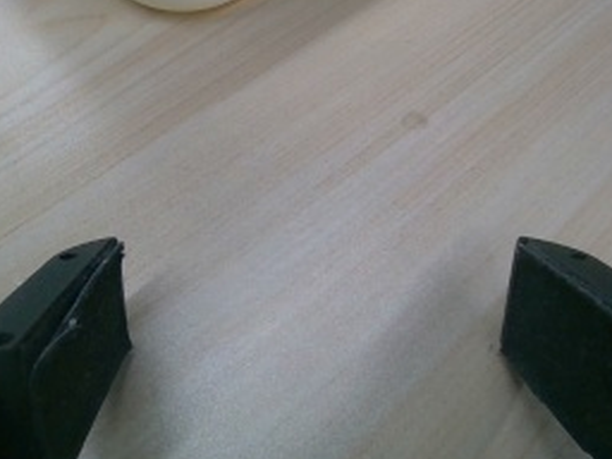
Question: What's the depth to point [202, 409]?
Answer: The z-distance from the camera to point [202, 409] is 9.6 centimetres.

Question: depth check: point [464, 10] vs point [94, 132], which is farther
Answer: Of point [464, 10] and point [94, 132], the more remote from the camera is point [464, 10].

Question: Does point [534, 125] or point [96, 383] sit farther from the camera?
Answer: Looking at point [534, 125] and point [96, 383], the one further back is point [534, 125].

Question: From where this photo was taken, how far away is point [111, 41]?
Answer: In this image, the depth of point [111, 41] is roughly 14.3 centimetres.

